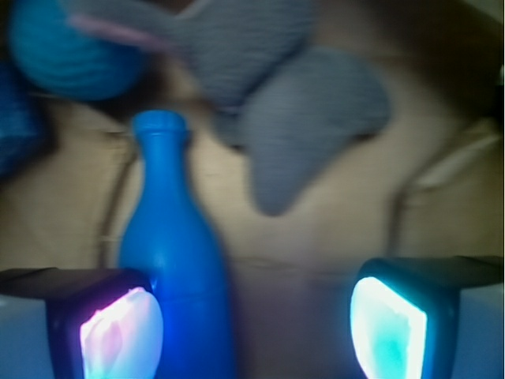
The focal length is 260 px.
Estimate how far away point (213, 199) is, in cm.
9.1
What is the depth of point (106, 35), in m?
0.062
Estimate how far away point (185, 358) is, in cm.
7.3
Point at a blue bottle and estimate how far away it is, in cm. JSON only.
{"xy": [169, 241], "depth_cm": 7.6}
